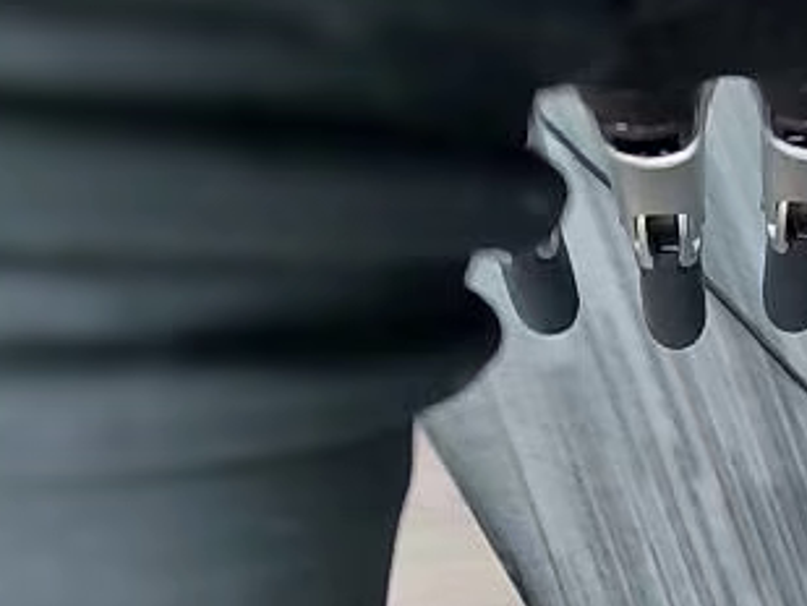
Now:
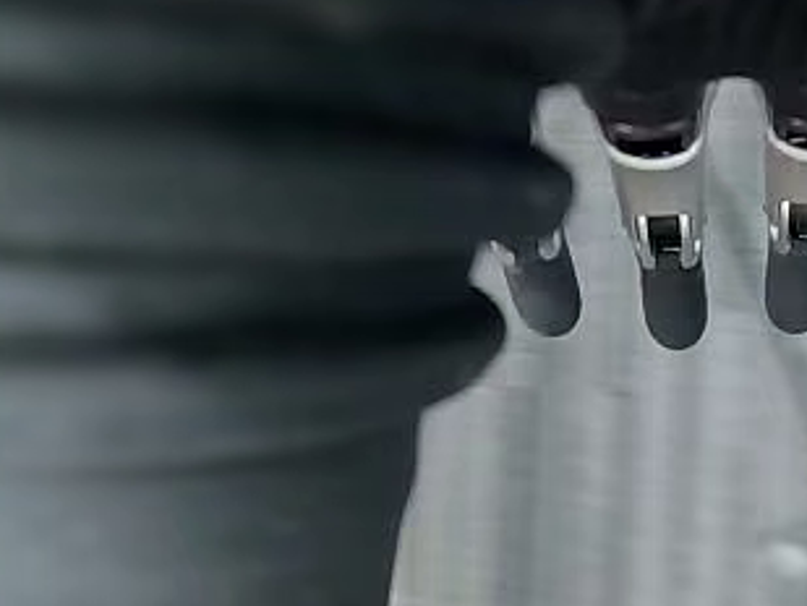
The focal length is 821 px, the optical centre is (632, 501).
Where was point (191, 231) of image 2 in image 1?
on the gripper
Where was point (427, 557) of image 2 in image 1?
out of view
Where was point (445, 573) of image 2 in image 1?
out of view
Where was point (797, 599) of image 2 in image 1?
out of view
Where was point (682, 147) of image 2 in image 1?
on the gripper
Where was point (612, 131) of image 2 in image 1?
on the gripper
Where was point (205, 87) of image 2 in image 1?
on the gripper
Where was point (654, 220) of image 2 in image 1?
on the gripper
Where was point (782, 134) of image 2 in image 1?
on the gripper
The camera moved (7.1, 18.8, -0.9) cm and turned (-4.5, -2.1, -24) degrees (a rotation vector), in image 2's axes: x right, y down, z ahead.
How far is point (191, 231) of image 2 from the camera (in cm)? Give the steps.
Match in image 1: it moves with the camera, so can't triangulate
Depth by eye ≈ 4.7 cm
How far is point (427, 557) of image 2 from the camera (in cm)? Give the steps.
Match in image 1: out of view, so can't triangulate
Depth by eye ≈ 72.4 cm
